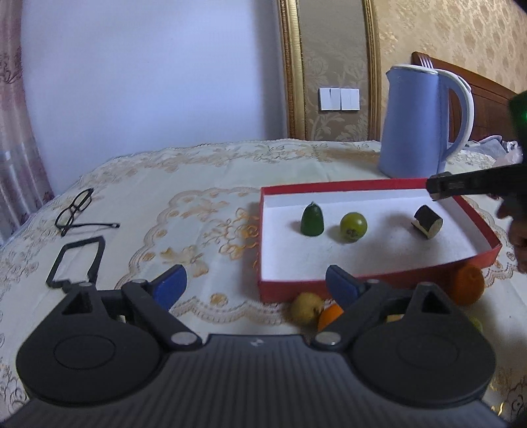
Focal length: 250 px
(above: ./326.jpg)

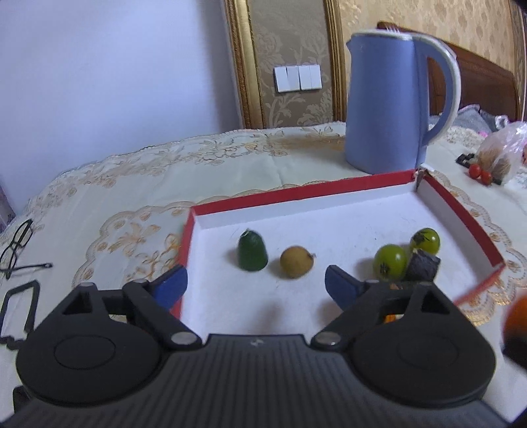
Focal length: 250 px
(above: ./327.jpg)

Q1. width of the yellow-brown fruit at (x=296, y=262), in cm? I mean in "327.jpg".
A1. Something like 3.0 cm.

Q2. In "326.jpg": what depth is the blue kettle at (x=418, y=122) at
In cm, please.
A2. It's 35.4 cm away.

